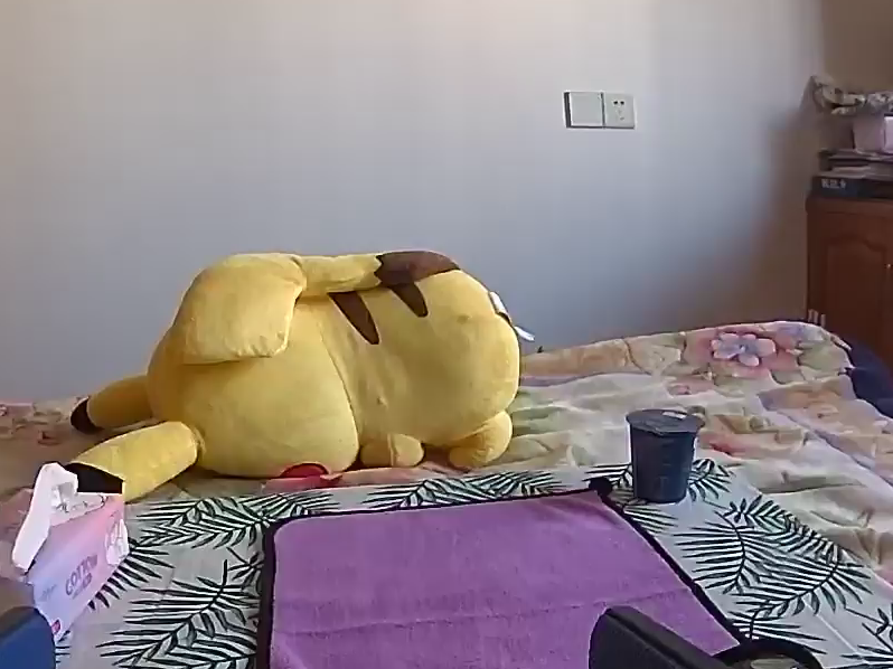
(1) Which way should the gripper drift, left or right, to bump into the tissue box near [47, 559]?
Solution: Left.
(2) If this image were split down the middle into two tiles, which tile would lack the dark blue cup near [663, 455], right or left?
Solution: Left.
(3) Suppose each object is pasted where the other one was. Is the yellow plush toy near [332, 364] now to the left or right of the dark blue cup near [663, 455]?
Solution: Right.
